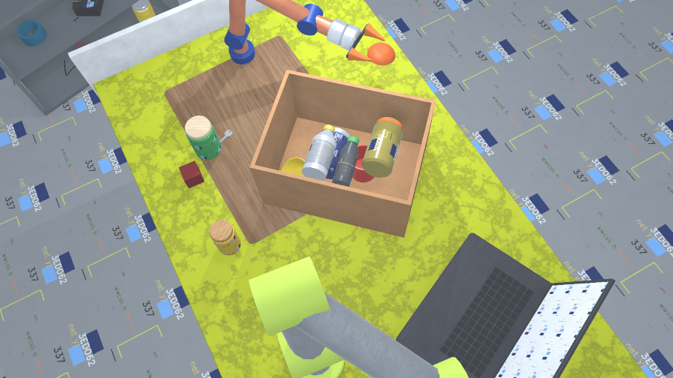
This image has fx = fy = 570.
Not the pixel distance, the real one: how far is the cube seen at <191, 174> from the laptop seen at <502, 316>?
It comes to 90cm.

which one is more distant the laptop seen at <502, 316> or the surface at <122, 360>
The surface at <122, 360>, I'd say.

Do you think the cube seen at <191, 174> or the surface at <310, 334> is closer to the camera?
The surface at <310, 334> sits closer.

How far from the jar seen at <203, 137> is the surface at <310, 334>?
Straight line: 74cm.

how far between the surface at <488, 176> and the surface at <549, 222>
It comes to 83cm.

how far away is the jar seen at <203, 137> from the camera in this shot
Roughly 155cm.

